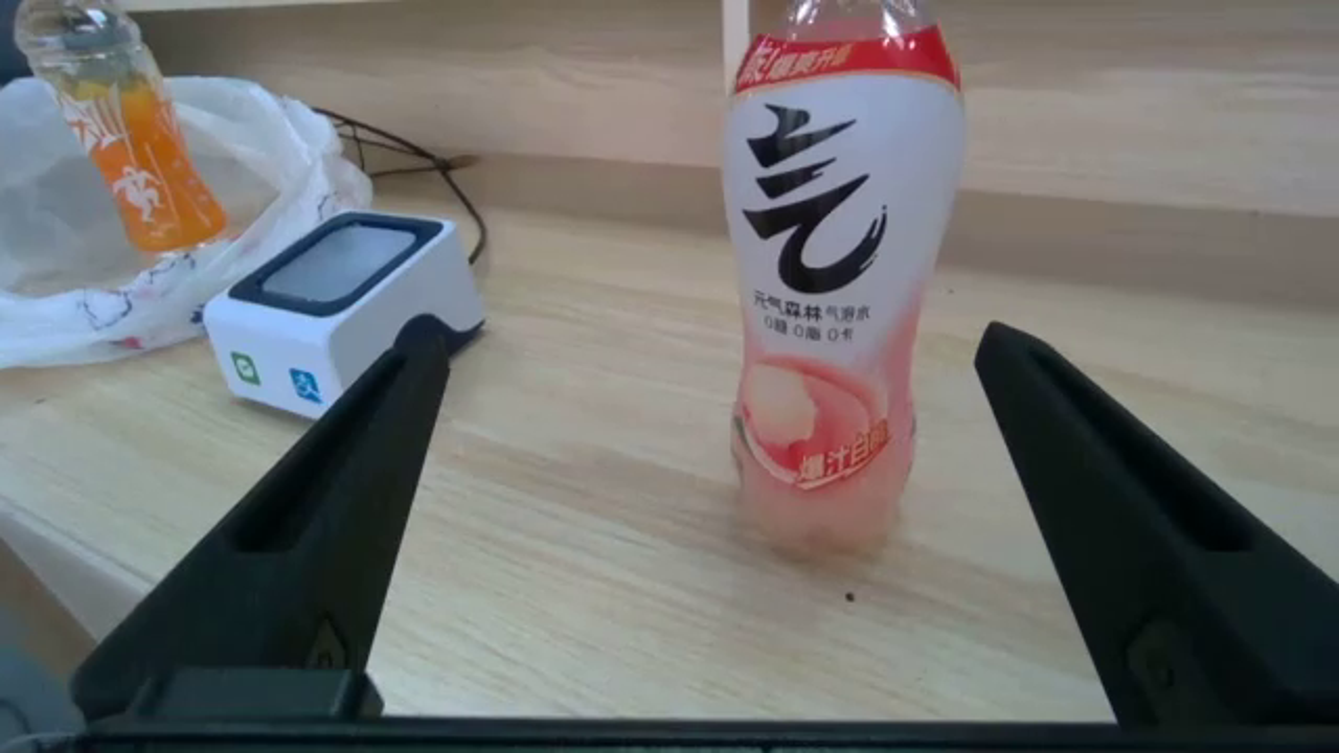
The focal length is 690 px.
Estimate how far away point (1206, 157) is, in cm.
43.8
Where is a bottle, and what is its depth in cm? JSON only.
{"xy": [840, 293], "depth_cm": 19.0}
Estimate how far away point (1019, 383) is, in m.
0.10
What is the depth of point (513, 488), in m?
0.31
